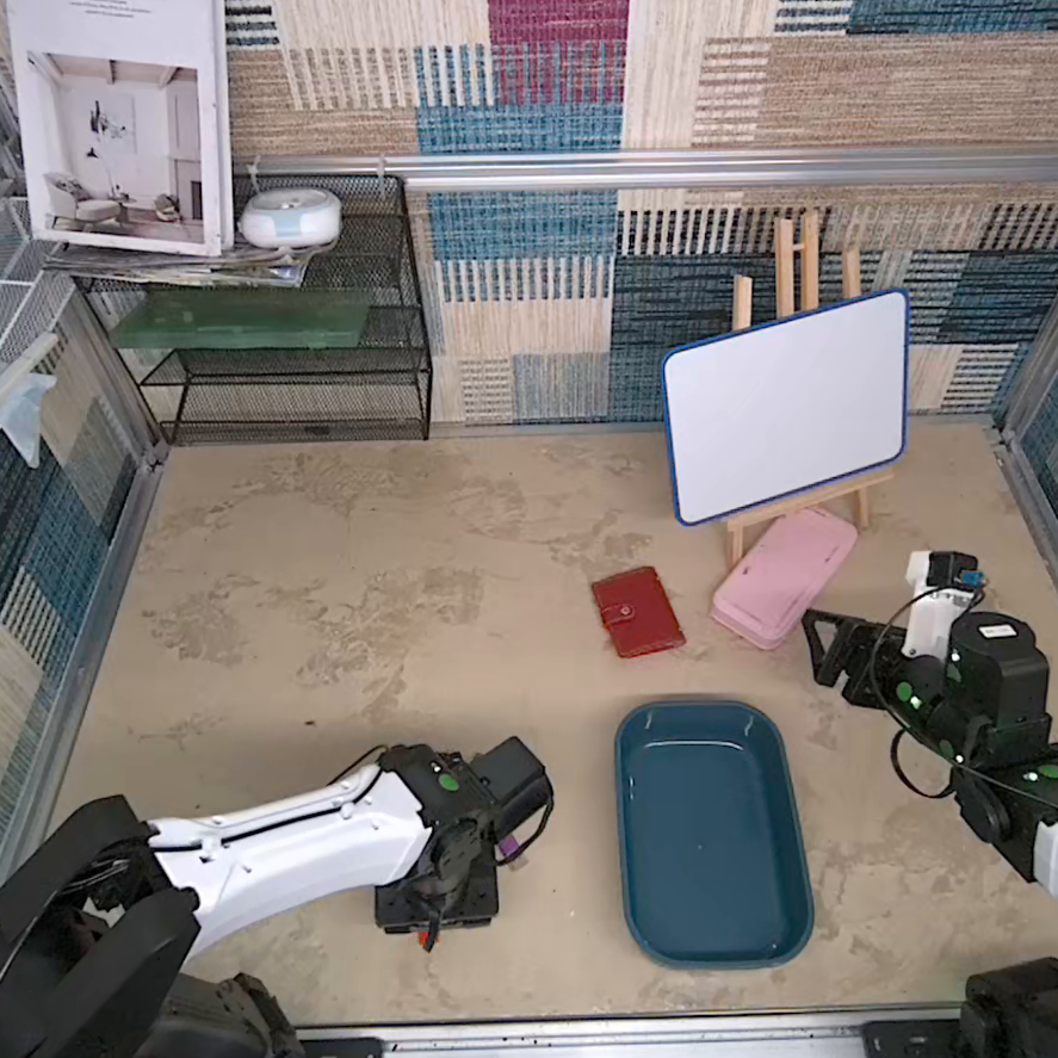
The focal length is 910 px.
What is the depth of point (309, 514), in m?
1.15
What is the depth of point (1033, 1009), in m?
0.64
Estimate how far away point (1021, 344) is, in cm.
118.3
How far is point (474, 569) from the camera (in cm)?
109.0
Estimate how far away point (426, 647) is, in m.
1.03
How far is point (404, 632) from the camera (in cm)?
103.7
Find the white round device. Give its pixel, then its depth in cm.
(271, 218), 87.9 cm
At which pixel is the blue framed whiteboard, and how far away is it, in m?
(800, 404), 0.957 m
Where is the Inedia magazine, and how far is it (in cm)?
(128, 141), 81.0 cm
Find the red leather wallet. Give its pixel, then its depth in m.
(642, 617), 1.031 m
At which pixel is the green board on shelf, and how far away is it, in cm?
(159, 317), 101.8 cm
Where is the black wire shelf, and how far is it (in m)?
(375, 391), 1.216 m
